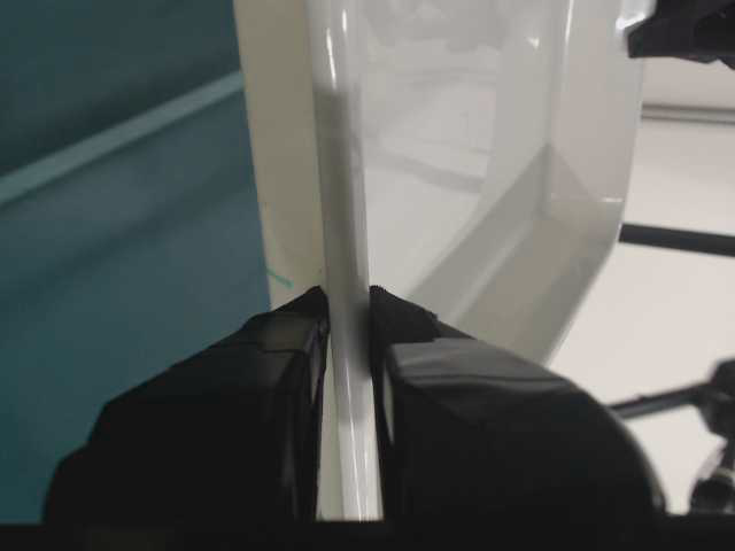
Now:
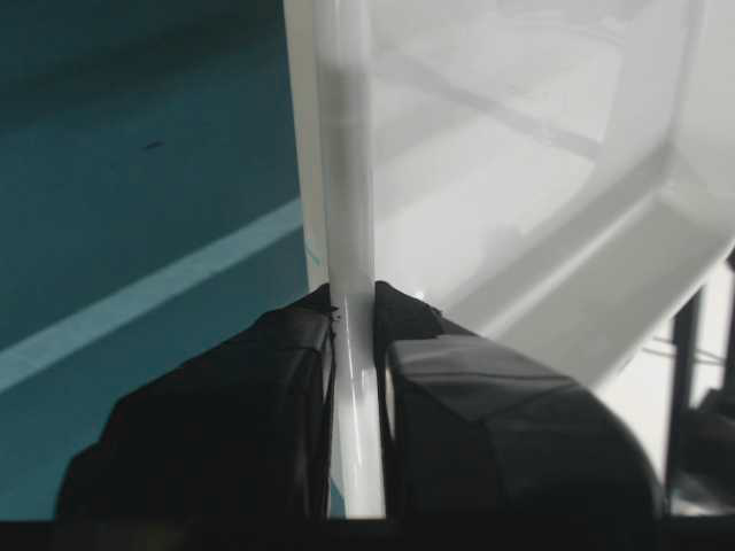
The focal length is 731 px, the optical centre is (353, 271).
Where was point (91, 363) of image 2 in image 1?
out of view
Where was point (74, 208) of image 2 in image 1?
out of view
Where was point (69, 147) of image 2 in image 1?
out of view
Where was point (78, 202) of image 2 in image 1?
out of view
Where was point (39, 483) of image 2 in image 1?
out of view
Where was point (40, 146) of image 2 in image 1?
out of view
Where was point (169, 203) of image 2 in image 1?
out of view
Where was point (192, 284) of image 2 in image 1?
out of view
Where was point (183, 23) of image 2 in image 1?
out of view
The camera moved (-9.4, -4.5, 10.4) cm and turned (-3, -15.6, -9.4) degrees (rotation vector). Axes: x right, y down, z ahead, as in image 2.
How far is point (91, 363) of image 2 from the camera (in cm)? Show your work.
Same point in image 1: out of view, so can't triangulate
Depth by eye ≈ 24.1 cm
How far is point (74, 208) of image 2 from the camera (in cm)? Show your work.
Same point in image 1: out of view, so can't triangulate
Depth by eye ≈ 22.1 cm
